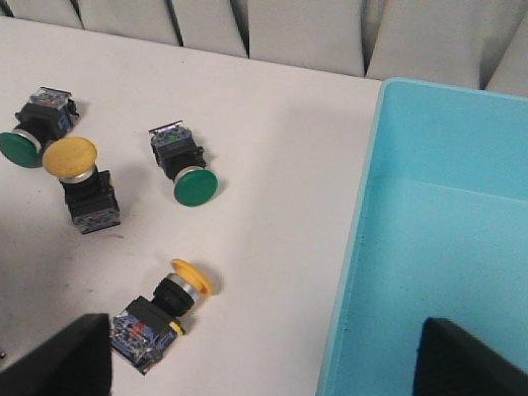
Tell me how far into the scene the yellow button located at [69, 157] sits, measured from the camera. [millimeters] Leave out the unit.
367
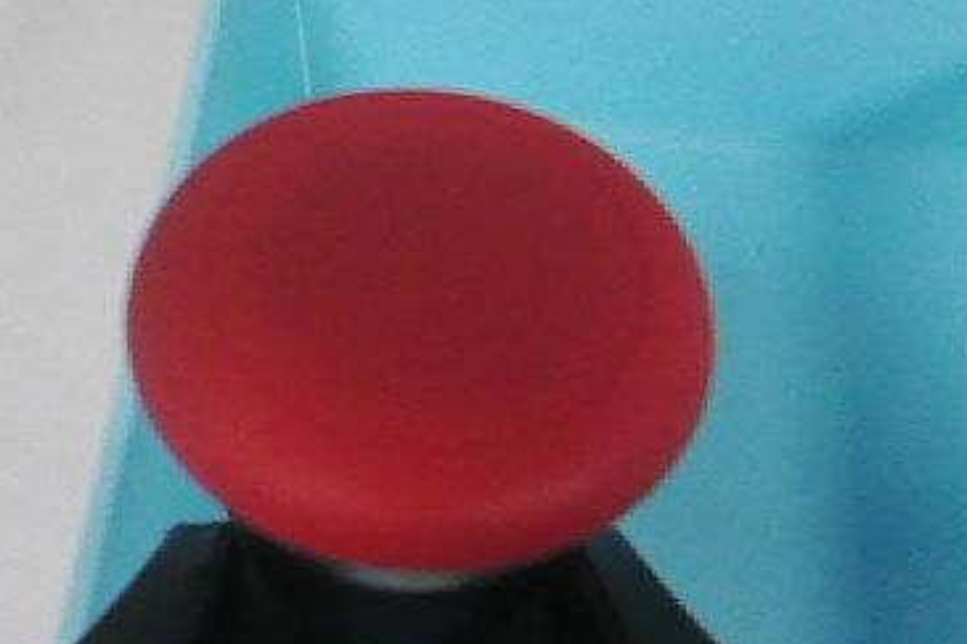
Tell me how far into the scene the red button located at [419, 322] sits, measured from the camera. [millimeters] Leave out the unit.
80
